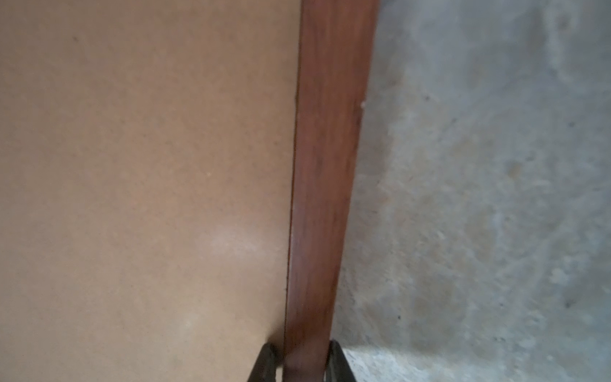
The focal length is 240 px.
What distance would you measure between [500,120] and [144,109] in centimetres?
10.1

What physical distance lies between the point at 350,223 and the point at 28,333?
0.20 m

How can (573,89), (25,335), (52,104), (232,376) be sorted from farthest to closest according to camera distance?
(25,335) → (232,376) → (52,104) → (573,89)

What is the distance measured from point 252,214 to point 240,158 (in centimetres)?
1.8

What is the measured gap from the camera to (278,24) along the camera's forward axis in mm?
65

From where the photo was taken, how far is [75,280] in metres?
0.11

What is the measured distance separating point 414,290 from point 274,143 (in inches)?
2.58

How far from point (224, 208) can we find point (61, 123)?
62 mm

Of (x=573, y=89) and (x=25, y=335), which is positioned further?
(x=25, y=335)

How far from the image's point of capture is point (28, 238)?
10.7cm

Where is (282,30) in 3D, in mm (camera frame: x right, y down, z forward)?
(-6, -37, 65)

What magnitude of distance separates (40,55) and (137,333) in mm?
110

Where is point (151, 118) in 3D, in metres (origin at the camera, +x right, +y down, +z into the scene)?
(-0.048, -0.021, 0.078)

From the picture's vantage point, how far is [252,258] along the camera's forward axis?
0.290ft

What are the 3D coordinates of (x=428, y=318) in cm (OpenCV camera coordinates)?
(4.4, 4.3, 8.3)

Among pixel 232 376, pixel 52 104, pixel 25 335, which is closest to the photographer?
pixel 52 104

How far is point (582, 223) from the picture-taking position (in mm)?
66

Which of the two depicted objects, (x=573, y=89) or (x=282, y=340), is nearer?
(x=573, y=89)

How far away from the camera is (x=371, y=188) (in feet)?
0.25

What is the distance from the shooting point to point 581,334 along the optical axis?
2.88 inches

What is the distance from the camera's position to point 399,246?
0.257ft

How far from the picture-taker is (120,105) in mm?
79
